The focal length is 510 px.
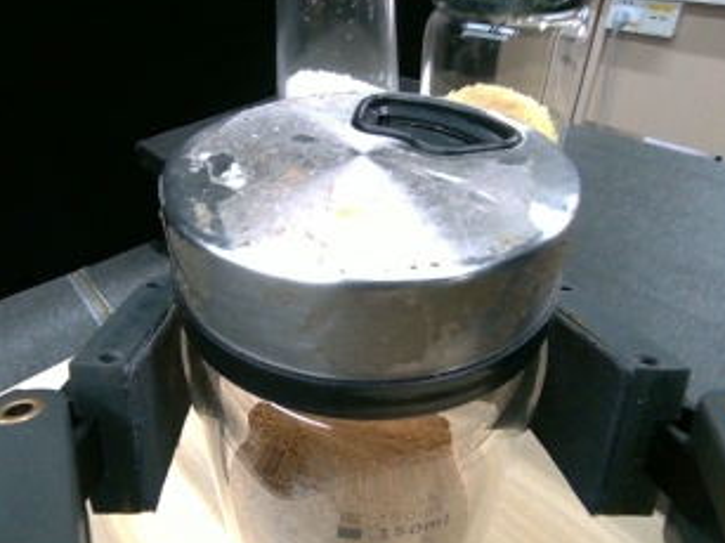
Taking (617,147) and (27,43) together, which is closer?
(617,147)

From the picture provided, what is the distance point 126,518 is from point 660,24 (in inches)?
65.06

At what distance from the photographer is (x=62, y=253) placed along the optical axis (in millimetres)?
1268

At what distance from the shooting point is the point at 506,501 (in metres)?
0.36

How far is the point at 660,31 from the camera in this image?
4.705 feet

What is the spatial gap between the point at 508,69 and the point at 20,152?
121.6 centimetres

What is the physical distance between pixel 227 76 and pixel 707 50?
122.7 centimetres

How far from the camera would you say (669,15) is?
1.40 meters

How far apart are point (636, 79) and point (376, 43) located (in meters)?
1.56

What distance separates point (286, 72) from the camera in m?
0.25

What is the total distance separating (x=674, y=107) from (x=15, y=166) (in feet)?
5.58

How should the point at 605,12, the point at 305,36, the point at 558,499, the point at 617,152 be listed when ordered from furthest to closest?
the point at 605,12, the point at 617,152, the point at 558,499, the point at 305,36

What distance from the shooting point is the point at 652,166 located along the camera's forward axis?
78.2cm

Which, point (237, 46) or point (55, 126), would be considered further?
point (237, 46)

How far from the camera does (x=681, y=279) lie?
57.8 centimetres

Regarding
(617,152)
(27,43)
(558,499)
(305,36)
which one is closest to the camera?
(305,36)

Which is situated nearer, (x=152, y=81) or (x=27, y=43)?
(x=27, y=43)

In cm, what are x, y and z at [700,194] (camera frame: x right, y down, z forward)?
(43.8, -10.1, 71.9)

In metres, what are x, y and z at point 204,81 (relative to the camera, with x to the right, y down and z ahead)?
(-0.418, -0.502, 1.309)

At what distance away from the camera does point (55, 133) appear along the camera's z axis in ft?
3.61

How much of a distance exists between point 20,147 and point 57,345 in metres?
0.49

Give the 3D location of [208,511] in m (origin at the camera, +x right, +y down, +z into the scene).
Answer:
(-0.106, 0.166, 0.343)

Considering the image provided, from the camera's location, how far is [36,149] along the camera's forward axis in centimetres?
109.0
